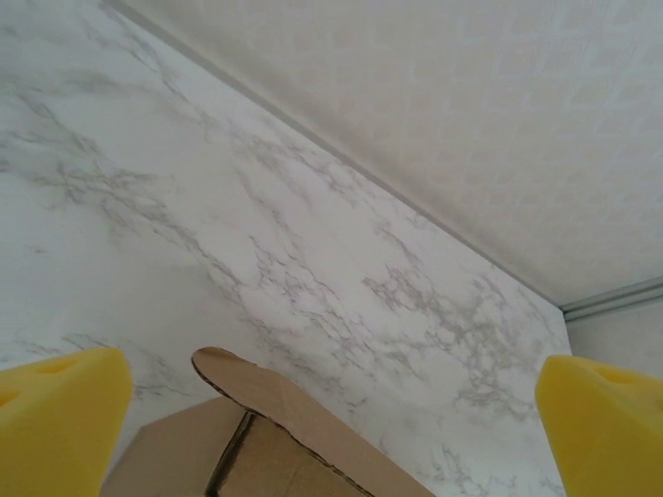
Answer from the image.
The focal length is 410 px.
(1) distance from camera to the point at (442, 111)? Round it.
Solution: 52 centimetres.
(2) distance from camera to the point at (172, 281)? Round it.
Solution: 35 centimetres.
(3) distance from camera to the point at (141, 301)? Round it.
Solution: 32 centimetres.
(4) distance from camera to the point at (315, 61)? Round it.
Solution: 49 centimetres.
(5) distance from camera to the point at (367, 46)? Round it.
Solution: 46 centimetres.
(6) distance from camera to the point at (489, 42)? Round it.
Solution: 44 centimetres.
